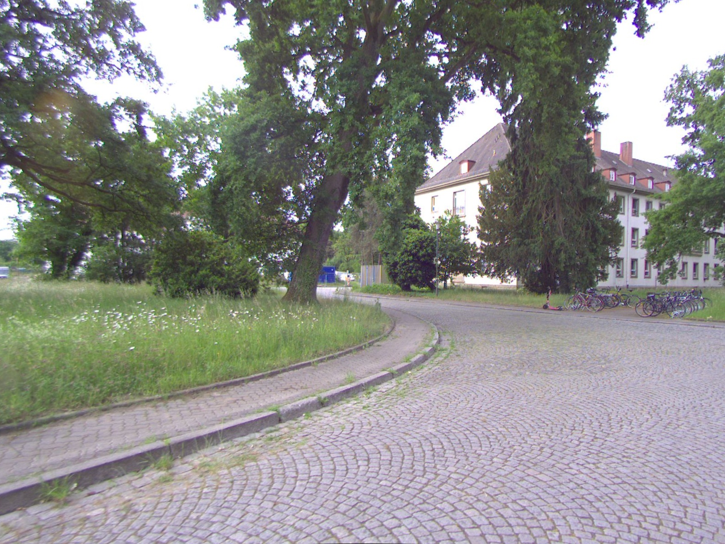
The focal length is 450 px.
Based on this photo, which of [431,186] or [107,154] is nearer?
[107,154]

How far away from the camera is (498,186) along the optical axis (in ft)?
112

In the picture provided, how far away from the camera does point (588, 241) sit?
93.7 feet

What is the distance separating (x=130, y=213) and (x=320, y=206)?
12711 millimetres

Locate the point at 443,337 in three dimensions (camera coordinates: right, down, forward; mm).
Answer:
(2151, 1650, 11735)

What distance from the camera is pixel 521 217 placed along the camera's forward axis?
97.4ft

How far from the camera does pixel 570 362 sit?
8.13 metres

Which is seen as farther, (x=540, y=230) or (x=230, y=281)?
(x=540, y=230)

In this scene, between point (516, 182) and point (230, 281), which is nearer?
point (230, 281)

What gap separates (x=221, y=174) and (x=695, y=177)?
40.6 m

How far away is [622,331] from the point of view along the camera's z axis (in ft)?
40.7

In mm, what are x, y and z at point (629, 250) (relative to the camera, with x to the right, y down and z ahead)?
(31713, -2475, 52641)

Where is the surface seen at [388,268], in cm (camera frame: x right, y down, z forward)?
(217, -30, 3779)

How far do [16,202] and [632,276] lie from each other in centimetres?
6576

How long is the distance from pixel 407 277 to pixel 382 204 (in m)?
24.7

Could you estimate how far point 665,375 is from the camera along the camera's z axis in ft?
22.9

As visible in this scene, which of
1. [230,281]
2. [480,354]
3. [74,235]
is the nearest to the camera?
[480,354]

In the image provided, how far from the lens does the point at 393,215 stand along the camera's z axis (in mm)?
12298

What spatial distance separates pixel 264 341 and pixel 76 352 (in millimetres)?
3066

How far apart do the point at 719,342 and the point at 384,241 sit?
839 cm

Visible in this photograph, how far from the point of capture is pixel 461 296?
30.3 metres

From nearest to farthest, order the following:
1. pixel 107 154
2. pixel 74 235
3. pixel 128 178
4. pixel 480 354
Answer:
pixel 480 354
pixel 107 154
pixel 128 178
pixel 74 235

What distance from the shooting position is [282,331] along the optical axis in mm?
8088
